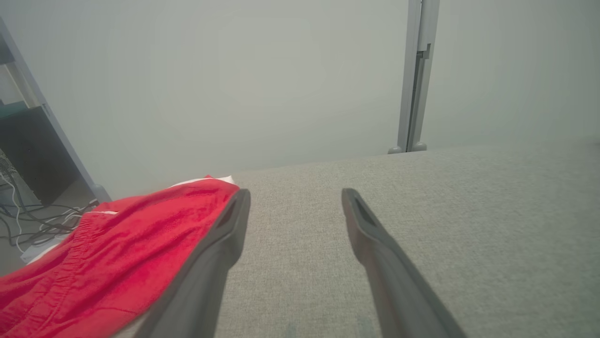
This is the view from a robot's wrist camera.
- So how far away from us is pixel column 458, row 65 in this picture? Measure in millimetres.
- 575 millimetres
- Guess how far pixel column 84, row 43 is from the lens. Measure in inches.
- 20.4 inches
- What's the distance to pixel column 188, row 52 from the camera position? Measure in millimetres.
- 543 millimetres
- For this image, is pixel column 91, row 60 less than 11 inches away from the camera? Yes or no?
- No
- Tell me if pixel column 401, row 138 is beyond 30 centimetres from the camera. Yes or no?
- Yes
